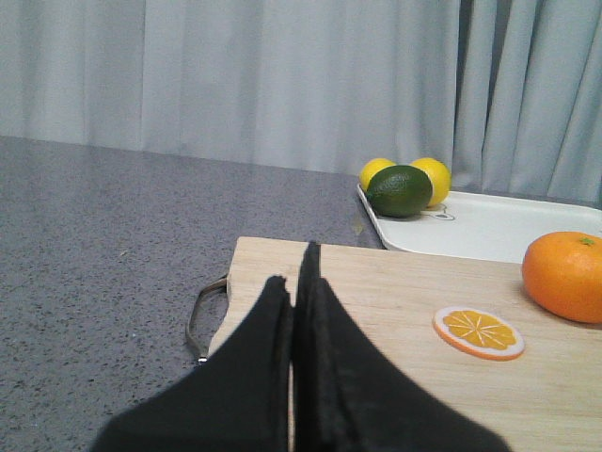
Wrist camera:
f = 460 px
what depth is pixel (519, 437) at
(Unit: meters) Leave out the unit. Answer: 0.224
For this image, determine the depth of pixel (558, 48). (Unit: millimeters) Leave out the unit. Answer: 739
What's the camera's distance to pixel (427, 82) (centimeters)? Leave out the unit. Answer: 74.3
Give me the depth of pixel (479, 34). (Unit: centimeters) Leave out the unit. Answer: 71.7
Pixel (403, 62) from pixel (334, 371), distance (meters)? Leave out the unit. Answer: 0.723
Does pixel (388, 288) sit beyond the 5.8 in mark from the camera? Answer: yes
